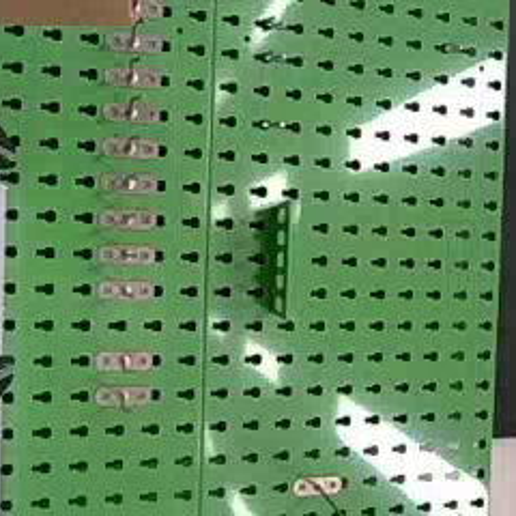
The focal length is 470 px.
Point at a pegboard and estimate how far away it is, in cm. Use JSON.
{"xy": [317, 325], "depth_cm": 79.7}
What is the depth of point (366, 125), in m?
0.797
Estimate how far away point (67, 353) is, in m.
0.714
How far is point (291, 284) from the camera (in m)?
0.693
